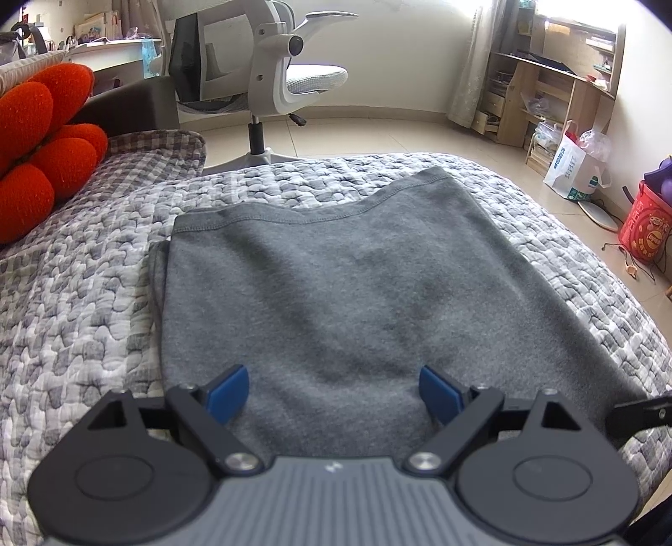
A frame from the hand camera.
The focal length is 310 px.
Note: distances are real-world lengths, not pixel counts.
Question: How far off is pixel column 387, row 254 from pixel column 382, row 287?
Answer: 1.2 inches

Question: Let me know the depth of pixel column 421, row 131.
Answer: 74.2 inches

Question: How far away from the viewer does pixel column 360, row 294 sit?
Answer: 7.8 inches

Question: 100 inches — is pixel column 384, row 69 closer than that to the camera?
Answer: yes

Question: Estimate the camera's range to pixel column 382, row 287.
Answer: 7.8 inches

